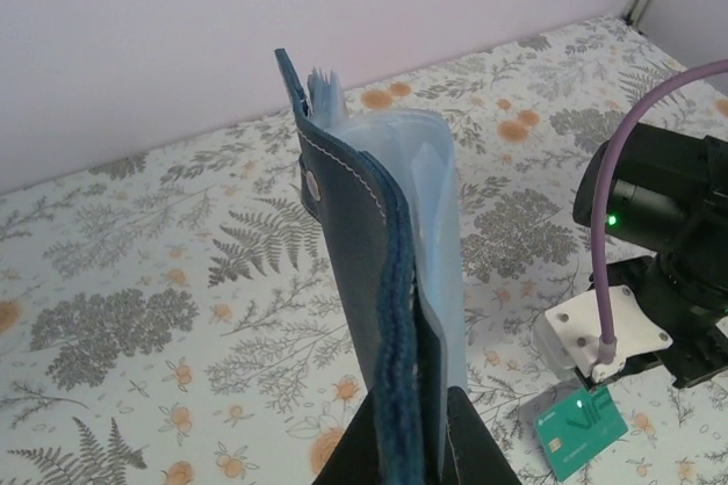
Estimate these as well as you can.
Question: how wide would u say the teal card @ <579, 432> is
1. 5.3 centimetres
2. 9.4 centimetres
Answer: 1. 5.3 centimetres

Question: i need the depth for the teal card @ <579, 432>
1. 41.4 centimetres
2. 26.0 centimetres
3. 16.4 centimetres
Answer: 1. 41.4 centimetres

